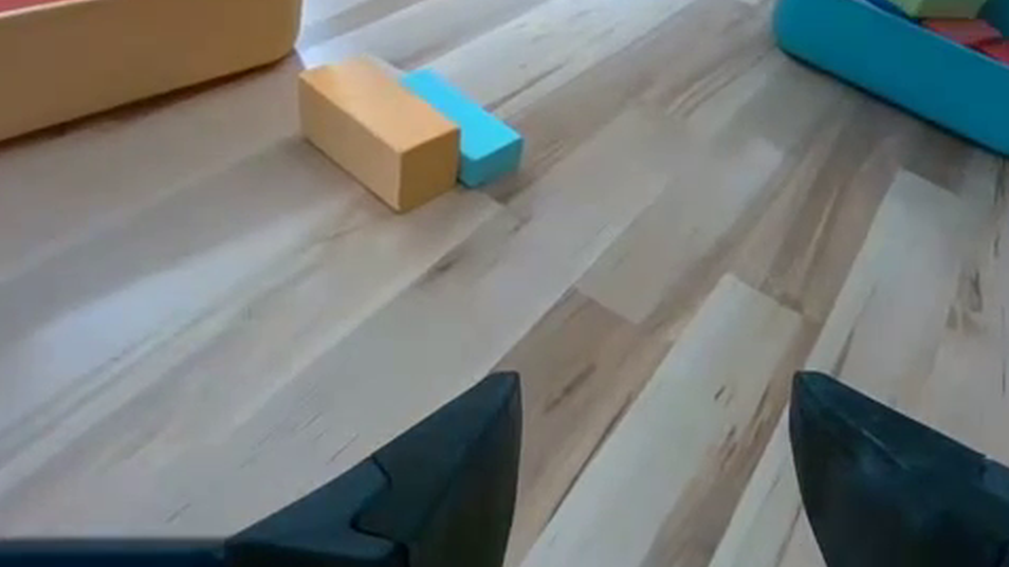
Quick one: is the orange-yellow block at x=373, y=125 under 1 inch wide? no
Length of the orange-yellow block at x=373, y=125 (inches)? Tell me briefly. The object referred to as the orange-yellow block at x=373, y=125 is roughly 2.7 inches long.
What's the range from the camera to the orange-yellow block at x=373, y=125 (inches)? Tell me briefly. The camera sees the orange-yellow block at x=373, y=125 at a depth of 9.8 inches.
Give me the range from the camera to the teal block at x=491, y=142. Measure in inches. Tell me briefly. The camera is separated from the teal block at x=491, y=142 by 11.0 inches.
